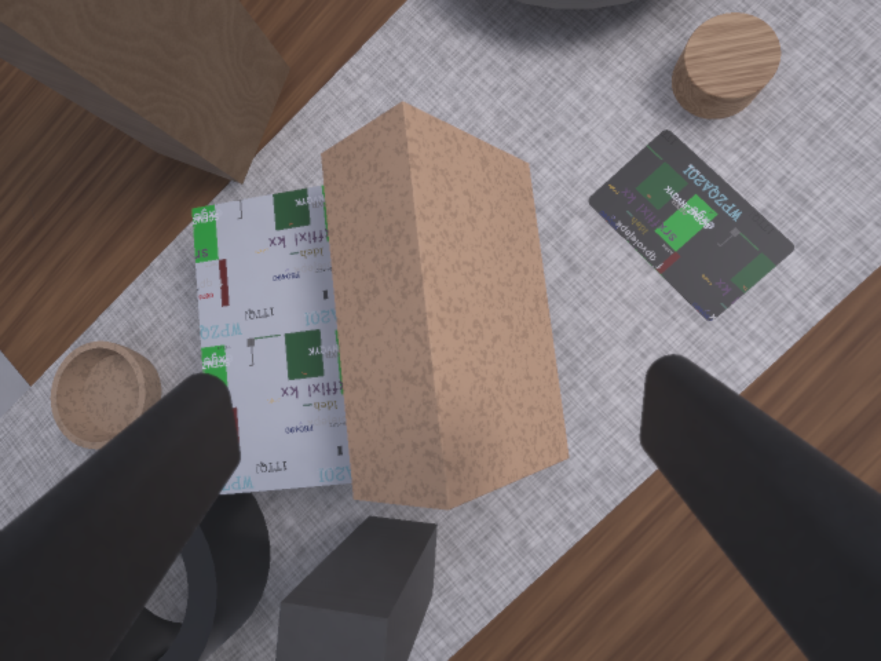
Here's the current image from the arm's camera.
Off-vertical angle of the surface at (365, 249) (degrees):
58
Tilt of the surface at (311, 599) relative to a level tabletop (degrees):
89
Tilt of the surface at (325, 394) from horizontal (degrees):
0
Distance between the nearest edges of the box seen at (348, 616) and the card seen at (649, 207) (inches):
7
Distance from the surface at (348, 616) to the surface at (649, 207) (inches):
9
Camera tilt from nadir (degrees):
10
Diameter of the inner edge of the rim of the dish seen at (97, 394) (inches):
2
